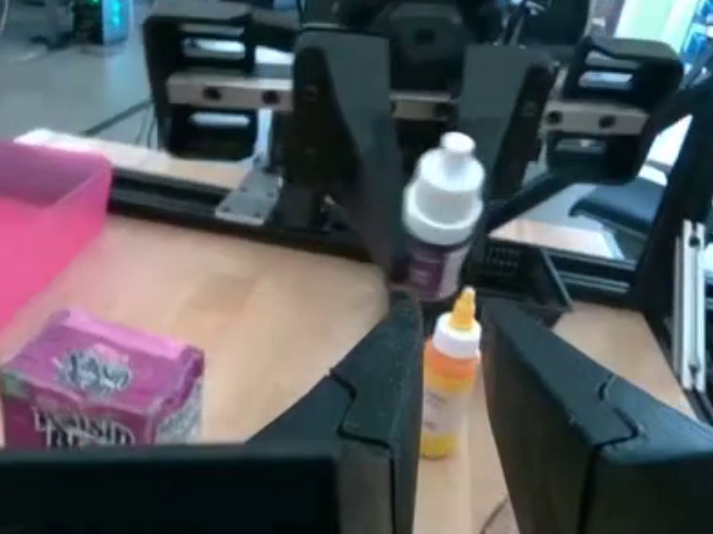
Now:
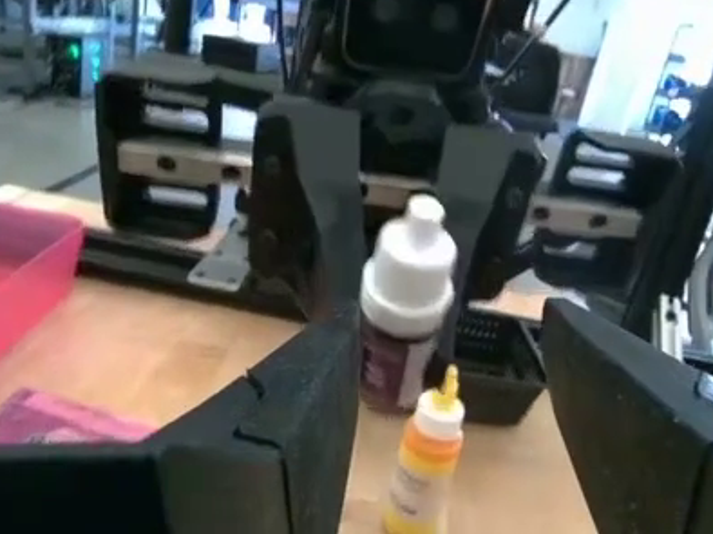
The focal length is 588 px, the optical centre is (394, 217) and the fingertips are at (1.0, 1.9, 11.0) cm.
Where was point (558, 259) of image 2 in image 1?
[570, 155]
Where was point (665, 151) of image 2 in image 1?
[671, 55]
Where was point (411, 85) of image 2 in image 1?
[432, 5]
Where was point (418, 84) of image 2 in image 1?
[439, 3]
